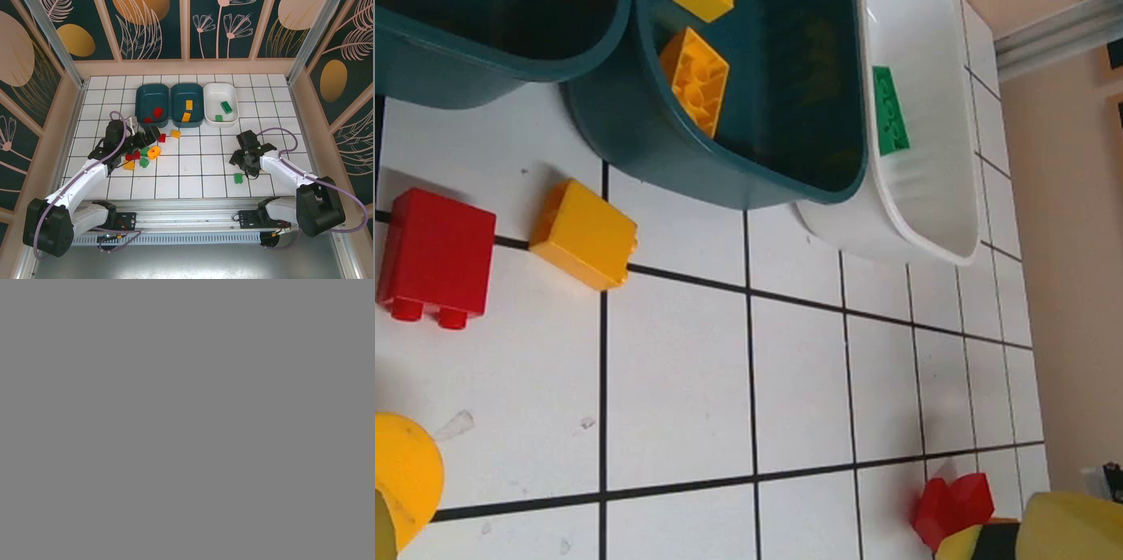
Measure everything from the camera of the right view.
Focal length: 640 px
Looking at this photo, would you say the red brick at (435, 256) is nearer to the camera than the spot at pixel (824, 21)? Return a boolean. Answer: True
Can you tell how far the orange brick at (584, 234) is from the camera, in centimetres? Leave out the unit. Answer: 25.4
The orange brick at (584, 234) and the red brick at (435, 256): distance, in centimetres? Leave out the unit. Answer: 6.4
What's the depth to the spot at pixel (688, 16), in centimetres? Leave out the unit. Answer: 34.9
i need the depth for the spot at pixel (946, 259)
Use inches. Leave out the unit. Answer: 16.0
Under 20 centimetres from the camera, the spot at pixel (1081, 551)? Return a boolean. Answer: True
